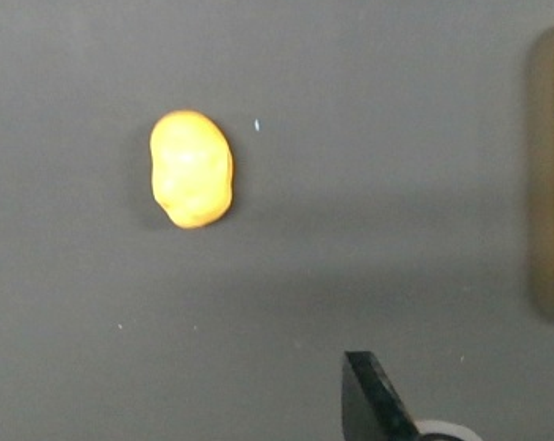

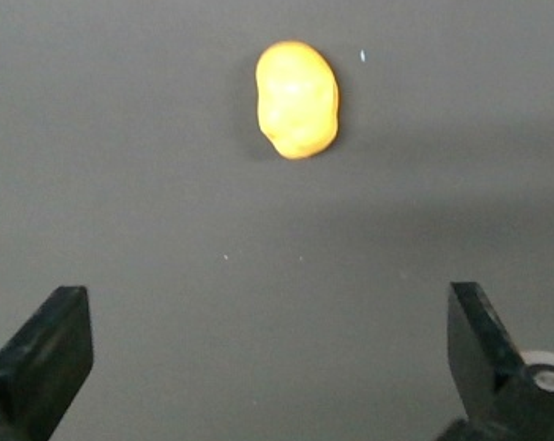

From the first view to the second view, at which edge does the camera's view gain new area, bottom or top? Bottom.
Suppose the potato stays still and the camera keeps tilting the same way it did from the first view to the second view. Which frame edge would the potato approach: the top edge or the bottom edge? The top edge.
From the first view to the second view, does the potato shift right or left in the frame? Right.
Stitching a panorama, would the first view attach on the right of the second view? Yes.
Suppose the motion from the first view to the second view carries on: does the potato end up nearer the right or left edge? Right.
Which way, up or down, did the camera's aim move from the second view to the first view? Up.
